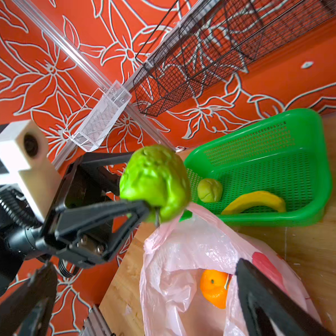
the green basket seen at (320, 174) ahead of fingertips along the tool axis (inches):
8.2
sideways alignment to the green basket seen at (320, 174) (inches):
right 11.7
